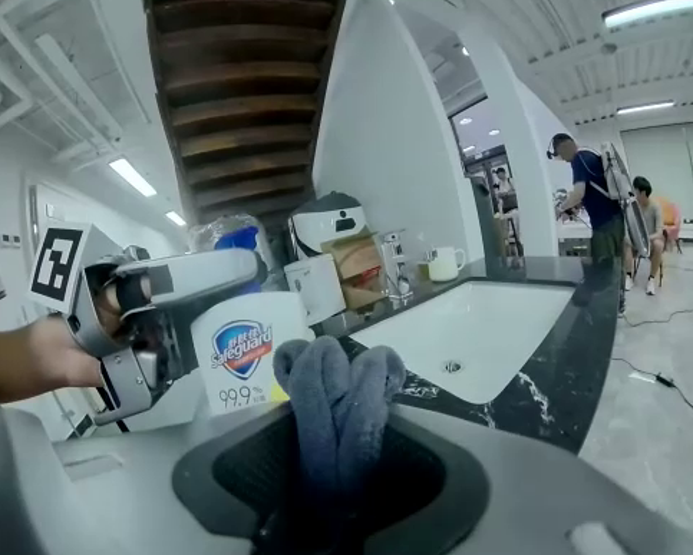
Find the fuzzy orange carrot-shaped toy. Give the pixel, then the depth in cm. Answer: Not in view.
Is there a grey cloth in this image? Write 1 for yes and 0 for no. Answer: 1
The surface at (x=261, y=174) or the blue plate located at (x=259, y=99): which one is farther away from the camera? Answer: Can't see any blue plate.
